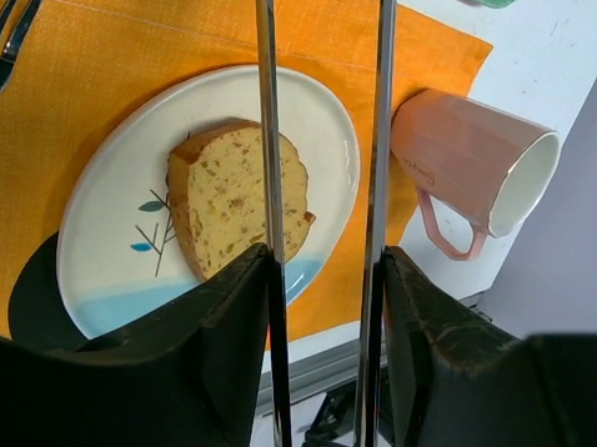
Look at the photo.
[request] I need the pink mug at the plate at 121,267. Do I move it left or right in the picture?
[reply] Left.
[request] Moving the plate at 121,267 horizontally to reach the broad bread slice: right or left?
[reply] Right.
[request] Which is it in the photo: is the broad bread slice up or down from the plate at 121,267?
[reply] Up.
